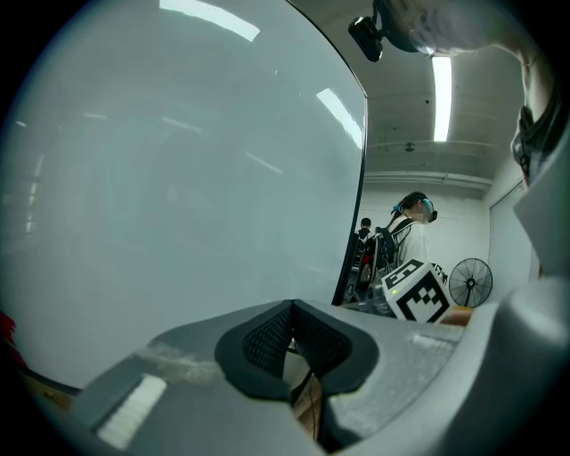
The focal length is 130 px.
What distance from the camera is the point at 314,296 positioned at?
10.72 inches

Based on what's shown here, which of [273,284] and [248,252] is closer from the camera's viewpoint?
[248,252]

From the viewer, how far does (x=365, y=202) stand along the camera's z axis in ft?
7.711

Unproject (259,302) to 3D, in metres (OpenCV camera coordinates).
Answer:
(-0.039, 0.105, 0.176)

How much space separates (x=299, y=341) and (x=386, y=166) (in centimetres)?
305.5

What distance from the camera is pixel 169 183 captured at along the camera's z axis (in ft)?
0.306

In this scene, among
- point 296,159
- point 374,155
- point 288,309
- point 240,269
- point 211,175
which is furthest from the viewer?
point 374,155

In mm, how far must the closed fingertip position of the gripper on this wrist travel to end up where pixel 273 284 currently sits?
90

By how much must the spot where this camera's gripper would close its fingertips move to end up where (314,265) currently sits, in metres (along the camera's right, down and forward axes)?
(0.047, 0.019, 0.146)

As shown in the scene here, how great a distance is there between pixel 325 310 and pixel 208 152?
0.168m

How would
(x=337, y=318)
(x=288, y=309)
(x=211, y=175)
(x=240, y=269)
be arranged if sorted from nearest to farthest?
(x=337, y=318), (x=288, y=309), (x=211, y=175), (x=240, y=269)

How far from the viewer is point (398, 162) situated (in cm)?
193.5

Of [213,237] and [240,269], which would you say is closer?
[213,237]

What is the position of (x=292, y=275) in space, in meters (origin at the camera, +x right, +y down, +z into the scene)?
(0.009, 0.077, 0.216)

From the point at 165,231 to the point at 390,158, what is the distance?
308.5cm

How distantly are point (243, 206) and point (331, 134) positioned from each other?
0.797 ft

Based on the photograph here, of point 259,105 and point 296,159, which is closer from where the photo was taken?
point 259,105

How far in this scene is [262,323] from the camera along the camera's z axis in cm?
6.5

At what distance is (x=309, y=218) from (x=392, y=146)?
282.3cm

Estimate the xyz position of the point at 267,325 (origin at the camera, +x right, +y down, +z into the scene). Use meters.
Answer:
(-0.011, 0.056, 0.068)

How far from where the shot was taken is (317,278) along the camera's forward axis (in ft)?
0.879

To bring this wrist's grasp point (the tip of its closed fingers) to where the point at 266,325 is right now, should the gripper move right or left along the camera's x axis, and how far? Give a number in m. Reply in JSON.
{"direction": "left", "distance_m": 0.020}

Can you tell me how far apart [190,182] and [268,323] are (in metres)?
0.132

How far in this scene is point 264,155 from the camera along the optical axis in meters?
0.153

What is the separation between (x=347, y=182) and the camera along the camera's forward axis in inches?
11.87

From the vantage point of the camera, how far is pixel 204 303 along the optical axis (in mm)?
125

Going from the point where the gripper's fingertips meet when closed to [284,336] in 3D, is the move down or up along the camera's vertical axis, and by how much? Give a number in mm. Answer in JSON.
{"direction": "down", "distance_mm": 25}
